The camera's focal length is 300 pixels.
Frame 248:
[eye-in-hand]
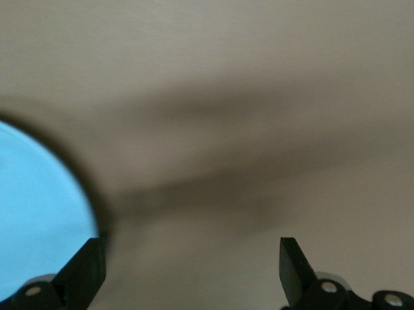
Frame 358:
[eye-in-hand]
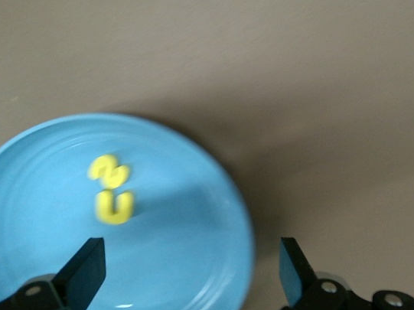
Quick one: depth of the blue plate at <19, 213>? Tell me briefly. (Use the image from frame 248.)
It's 9.0 inches away.

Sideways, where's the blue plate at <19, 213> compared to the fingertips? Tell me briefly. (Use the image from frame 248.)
Probably 5.5 inches to the left.

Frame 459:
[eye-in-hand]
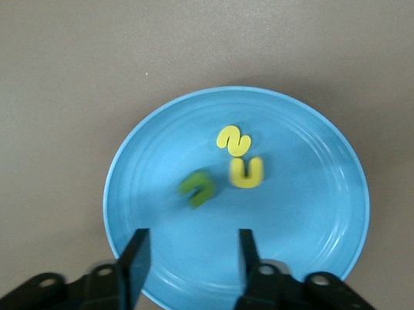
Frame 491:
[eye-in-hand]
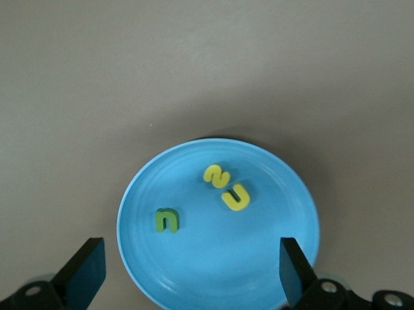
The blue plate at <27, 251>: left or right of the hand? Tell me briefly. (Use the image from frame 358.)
Left!

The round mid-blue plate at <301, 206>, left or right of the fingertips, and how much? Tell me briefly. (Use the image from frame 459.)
I'd say 3.2 inches to the right.

